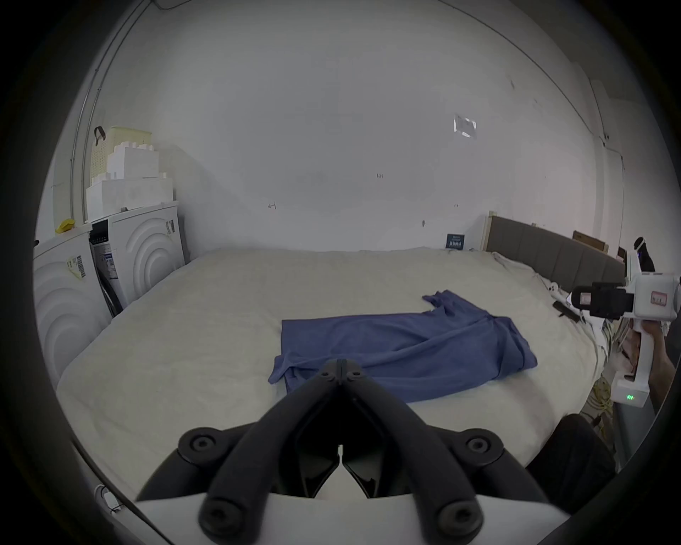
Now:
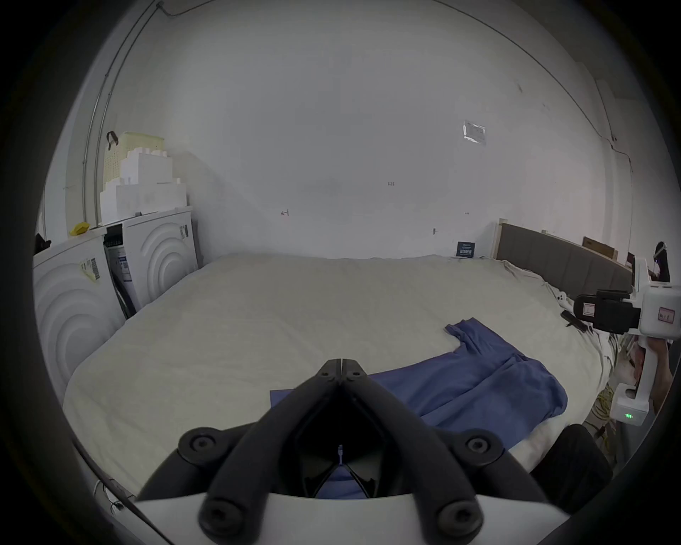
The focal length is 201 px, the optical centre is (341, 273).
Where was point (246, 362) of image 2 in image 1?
[233, 357]
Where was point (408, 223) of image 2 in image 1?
[397, 215]
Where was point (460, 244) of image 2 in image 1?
[449, 236]
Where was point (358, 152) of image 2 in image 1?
[346, 144]
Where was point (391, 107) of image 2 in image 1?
[380, 100]
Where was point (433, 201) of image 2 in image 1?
[422, 193]
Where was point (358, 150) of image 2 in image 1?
[346, 142]
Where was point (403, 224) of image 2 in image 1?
[391, 217]
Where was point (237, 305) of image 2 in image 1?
[224, 299]
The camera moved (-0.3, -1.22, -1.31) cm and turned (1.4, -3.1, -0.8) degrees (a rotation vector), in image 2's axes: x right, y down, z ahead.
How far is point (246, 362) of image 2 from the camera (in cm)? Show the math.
Match in image 1: (233, 357)
Lens distortion: too large to triangulate
Depth by eye ~ 38.8 cm
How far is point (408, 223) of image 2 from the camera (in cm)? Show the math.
Match in image 1: (397, 215)
Lens distortion: small
Without the rotation = (397, 215) rotated by (-1.4, 3.1, 0.8) degrees = (409, 220)
Parallax in y = 220 - 223 = -3 px, too small to triangulate
Depth by eye ~ 123.7 cm
